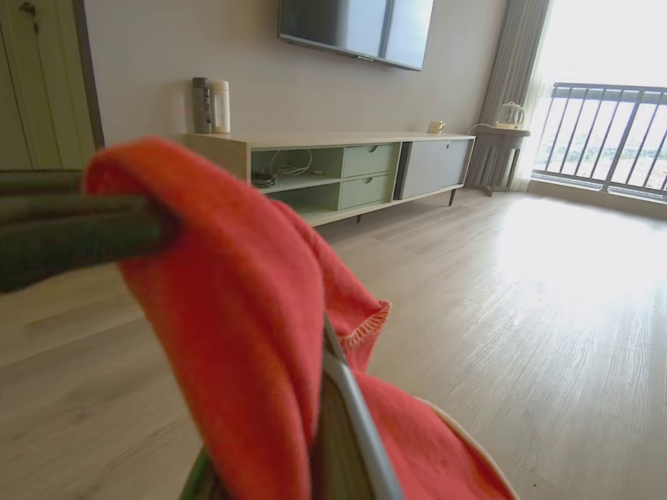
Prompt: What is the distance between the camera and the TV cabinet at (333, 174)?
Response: 163.9 centimetres.

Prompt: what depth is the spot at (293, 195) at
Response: 180.0 centimetres.

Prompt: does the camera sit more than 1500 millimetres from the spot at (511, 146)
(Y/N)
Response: Y.

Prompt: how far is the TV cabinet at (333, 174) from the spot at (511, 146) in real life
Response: 223.2 centimetres.

